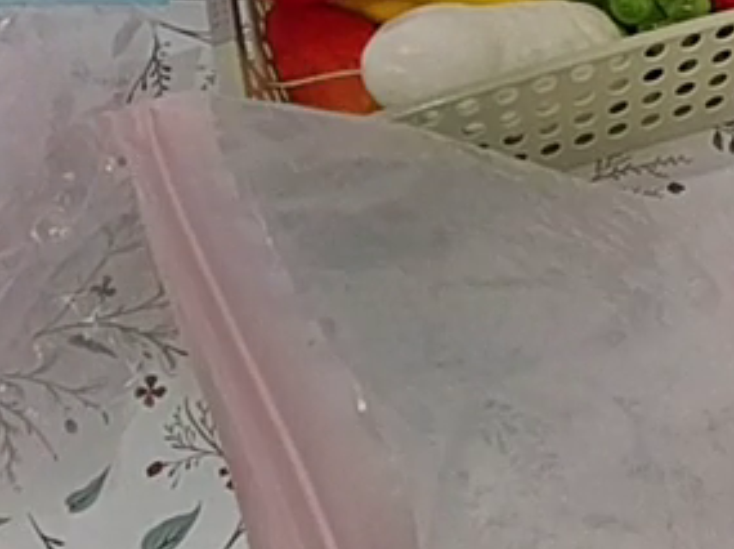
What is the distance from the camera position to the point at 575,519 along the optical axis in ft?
1.016

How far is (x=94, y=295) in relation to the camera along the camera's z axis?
40.8cm

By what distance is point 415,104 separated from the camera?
0.313m

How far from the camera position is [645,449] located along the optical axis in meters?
0.315

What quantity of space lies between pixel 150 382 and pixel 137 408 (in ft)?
0.042

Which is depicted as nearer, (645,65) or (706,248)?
(645,65)

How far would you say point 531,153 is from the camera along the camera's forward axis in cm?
35.4

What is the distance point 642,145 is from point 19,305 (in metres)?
0.301

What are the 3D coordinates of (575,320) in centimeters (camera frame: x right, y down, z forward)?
(8.4, 1.8, 34.7)

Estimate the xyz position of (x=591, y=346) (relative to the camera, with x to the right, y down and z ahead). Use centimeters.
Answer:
(8.9, 2.8, 34.0)

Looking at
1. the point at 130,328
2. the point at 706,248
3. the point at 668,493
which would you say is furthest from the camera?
the point at 130,328

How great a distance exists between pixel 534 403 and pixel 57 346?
222mm

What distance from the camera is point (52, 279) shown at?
1.358 ft

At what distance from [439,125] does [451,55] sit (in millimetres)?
26

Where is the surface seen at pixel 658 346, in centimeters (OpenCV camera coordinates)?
(11.5, 2.8, 33.3)

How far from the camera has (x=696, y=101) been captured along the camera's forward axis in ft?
1.127

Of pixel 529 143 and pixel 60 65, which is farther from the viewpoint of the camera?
pixel 60 65

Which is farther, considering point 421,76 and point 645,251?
point 645,251

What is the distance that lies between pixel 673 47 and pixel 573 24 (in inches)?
1.95

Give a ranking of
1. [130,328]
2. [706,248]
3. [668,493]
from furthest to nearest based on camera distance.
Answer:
[130,328]
[706,248]
[668,493]

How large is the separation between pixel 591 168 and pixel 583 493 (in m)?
0.141

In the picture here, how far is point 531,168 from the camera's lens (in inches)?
14.30

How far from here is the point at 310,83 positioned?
359 mm
